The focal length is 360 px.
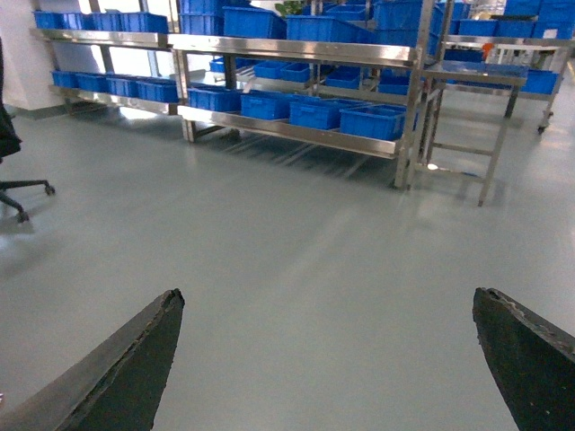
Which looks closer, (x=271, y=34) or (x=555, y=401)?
(x=555, y=401)

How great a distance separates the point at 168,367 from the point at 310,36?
2.470 m

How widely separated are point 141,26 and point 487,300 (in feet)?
11.097

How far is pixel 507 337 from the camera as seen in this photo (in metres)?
0.086

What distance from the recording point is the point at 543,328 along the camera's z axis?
0.269 ft

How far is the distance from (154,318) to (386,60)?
223.6 cm

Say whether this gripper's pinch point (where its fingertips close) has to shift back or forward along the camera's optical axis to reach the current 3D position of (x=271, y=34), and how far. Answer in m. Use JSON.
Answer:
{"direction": "forward", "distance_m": 2.256}

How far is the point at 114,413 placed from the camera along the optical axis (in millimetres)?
70

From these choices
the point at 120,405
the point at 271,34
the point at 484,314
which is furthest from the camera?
the point at 271,34

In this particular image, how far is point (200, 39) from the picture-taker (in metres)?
2.570

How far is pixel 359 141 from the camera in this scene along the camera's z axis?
2.325m

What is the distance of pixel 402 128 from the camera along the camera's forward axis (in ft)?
7.818

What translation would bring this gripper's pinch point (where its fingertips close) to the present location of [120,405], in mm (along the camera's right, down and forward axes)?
(-43, 13, -29)

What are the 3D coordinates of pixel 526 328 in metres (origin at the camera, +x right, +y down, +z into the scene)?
(0.053, 0.024, 0.081)

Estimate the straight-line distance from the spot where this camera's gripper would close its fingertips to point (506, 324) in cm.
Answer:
4.5

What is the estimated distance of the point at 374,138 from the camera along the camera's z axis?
2.277 m

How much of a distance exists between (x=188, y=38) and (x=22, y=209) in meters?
1.605

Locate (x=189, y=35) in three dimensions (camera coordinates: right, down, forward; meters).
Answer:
(-0.759, -1.376, 2.616)

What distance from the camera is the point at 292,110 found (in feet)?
8.322

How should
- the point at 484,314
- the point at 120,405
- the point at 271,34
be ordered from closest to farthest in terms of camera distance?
the point at 120,405 → the point at 484,314 → the point at 271,34

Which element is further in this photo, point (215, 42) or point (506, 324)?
point (215, 42)

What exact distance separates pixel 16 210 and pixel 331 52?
2.108 metres

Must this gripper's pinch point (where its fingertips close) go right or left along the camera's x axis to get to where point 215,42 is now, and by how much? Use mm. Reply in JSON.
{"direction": "left", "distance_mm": 556}

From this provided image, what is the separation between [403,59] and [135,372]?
2226 millimetres

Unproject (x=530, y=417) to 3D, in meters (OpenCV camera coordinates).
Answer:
(0.053, 0.043, 0.080)

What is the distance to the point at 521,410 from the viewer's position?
83 millimetres
